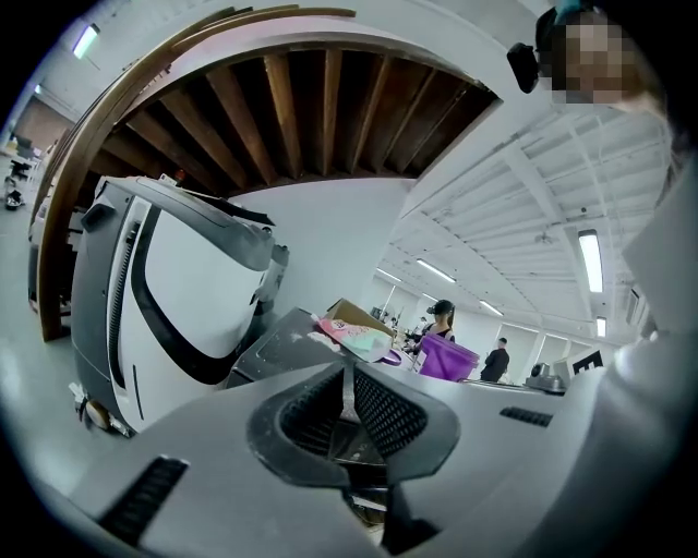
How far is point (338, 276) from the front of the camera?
151.9 centimetres

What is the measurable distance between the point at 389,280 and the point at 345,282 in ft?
10.780

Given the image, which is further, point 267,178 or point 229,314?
point 267,178

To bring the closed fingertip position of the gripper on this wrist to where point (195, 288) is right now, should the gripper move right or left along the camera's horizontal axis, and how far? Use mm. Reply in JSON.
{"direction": "left", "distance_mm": 363}

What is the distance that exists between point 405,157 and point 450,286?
3.711m

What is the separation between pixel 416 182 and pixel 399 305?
3695 millimetres

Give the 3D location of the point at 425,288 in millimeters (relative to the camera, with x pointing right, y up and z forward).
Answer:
(2226, -231, 4380)

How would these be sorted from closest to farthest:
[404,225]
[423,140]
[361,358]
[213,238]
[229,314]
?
[213,238] < [229,314] < [361,358] < [423,140] < [404,225]

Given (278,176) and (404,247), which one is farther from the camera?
(404,247)

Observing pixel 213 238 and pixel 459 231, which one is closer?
pixel 213 238

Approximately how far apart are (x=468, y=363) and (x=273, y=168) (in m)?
1.788

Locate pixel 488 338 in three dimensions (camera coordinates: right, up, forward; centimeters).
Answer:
(439.4, -182.1, 405.5)

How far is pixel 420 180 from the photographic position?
145.7cm

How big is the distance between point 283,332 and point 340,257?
1162mm

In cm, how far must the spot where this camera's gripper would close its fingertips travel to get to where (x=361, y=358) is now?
41.1

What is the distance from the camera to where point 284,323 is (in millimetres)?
473

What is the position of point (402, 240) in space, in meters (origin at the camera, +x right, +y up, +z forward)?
(1.125, 0.799, 3.159)

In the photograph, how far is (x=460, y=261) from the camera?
283.2cm

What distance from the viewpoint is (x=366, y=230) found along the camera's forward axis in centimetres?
155.0

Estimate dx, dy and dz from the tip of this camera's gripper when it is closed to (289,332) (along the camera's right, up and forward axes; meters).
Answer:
(-0.164, -0.092, 0.317)

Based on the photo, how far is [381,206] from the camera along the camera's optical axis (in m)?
1.562

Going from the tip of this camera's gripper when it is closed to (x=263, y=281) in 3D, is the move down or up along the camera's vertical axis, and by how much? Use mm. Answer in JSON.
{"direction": "up", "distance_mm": 47}

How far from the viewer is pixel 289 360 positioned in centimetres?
30.0

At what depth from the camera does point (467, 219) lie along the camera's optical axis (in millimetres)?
1827

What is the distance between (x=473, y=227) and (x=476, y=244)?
19.01 inches

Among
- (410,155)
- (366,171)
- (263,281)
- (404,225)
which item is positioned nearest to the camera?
(263,281)

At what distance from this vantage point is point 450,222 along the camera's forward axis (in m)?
2.080
